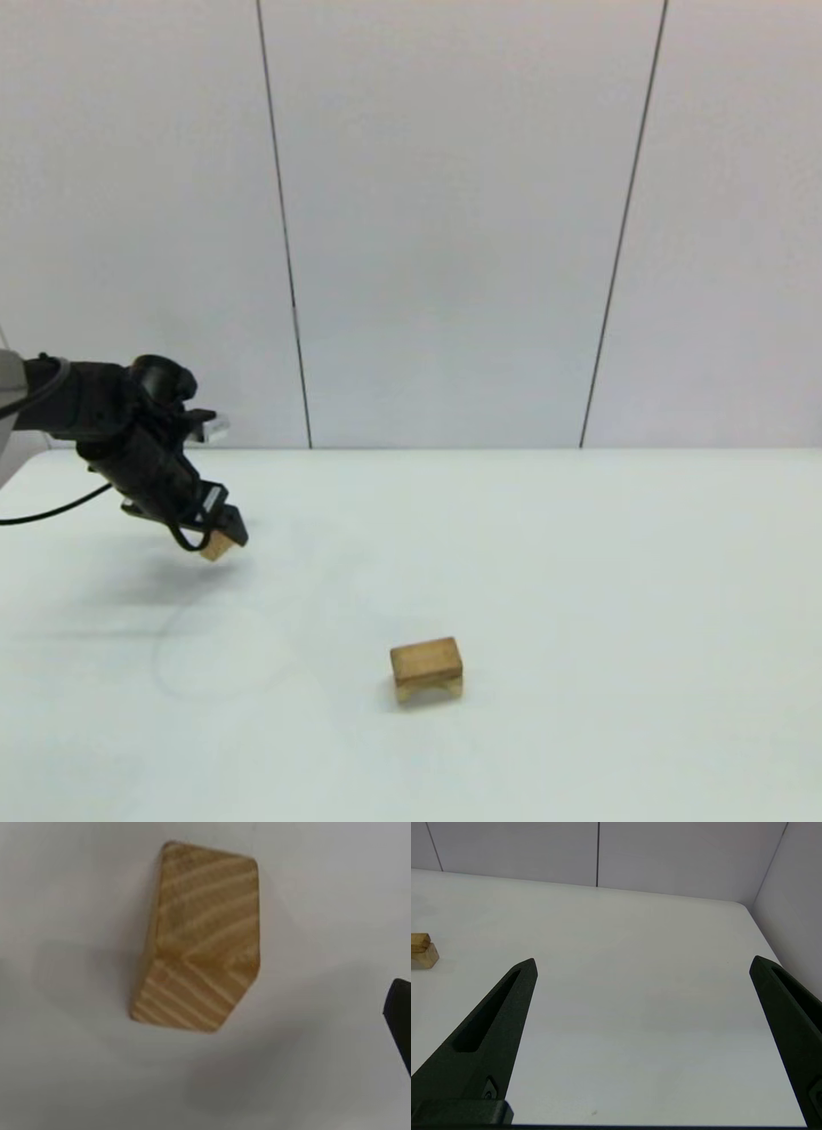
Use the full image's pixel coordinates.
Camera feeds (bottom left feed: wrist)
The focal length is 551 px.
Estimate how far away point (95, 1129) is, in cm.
16.5
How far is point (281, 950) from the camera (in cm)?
15.2
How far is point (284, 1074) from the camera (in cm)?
16.3
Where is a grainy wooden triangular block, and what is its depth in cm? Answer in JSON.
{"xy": [200, 936], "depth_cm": 12.7}
